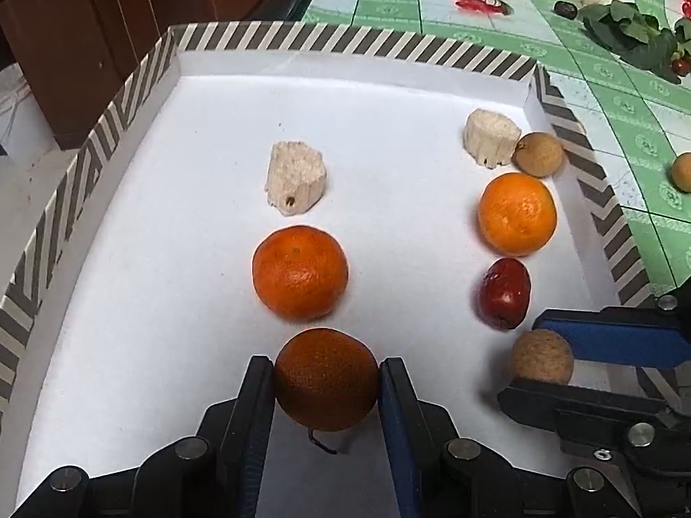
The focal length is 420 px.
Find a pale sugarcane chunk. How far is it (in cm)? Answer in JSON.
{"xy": [296, 178], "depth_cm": 16.4}
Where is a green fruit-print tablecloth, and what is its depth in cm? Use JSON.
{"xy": [665, 126], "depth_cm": 23.8}
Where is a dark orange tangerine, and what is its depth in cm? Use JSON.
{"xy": [327, 380], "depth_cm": 10.9}
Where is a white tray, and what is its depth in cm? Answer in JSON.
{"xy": [207, 153], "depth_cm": 19.7}
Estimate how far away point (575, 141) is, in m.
0.175
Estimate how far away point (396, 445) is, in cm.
9.0
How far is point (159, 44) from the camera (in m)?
0.196
